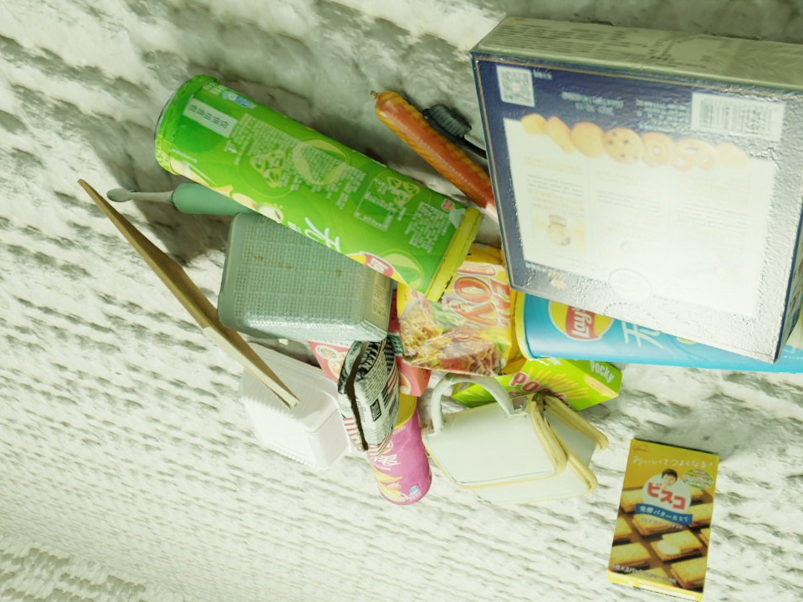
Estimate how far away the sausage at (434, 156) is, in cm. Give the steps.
Edges: (371, 92), (494, 203)
Real size ≈ 11.3 cm
Size in the image = √((494 − 371)² + (203 − 92)²) = 166 px
Focal length ≈ 770 px
Depth = focal length × real size ÷ size in the image = 770 × 11.3 ÷ 166 = 52.4 cm
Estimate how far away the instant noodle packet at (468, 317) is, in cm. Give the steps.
Edges: (475, 243), (476, 375)
Real size ≈ 10.5 cm
Size in the image = √((476 − 475)² + (375 − 243)²) = 132 px
Depth = focal length × real size ÷ size in the image = 770 × 10.5 ÷ 132 = 61.2 cm
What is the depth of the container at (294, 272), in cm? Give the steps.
Edges: (223, 270), (391, 296)
Real size ≈ 13.4 cm
Size in the image = √((391 − 223)² + (296 − 270)²) = 170 px
Depth = focal length × real size ÷ size in the image = 770 × 13.4 ÷ 170 = 60.7 cm
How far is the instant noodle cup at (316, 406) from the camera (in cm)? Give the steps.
Edges: (238, 394), (348, 439)
Real size ≈ 13.6 cm
Size in the image = √((348 − 238)² + (439 − 394)²) = 119 px
Depth = focal length × real size ÷ size in the image = 770 × 13.6 ÷ 119 = 88.0 cm
